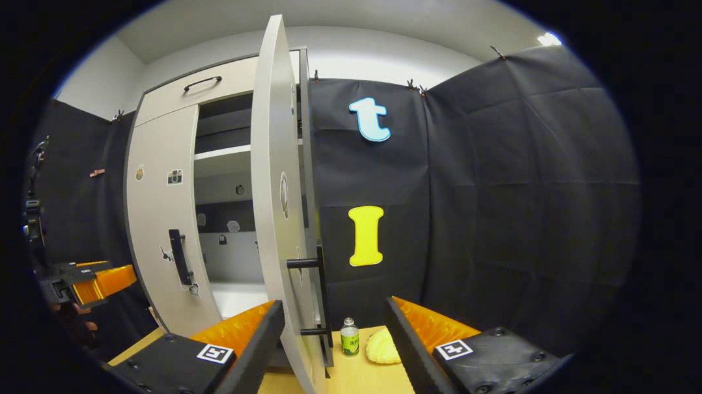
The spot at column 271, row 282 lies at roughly 0.15 metres from the camera.
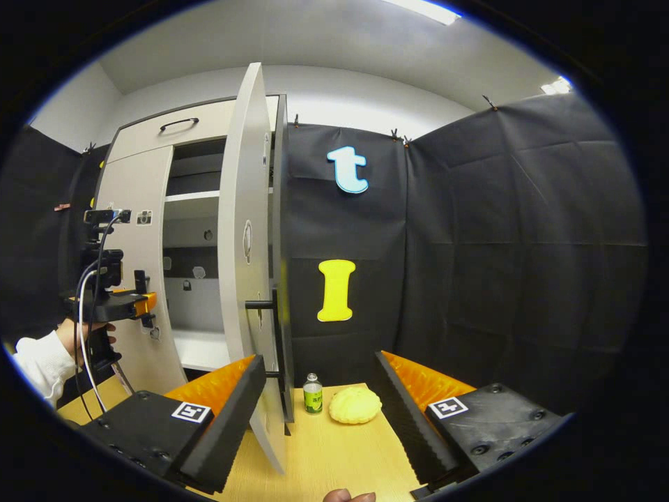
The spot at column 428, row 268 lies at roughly 0.93 metres from the camera.
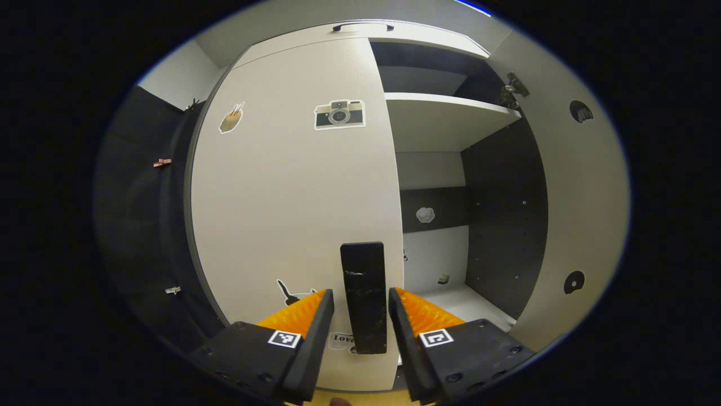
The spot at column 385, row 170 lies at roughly 0.15 metres from the camera.
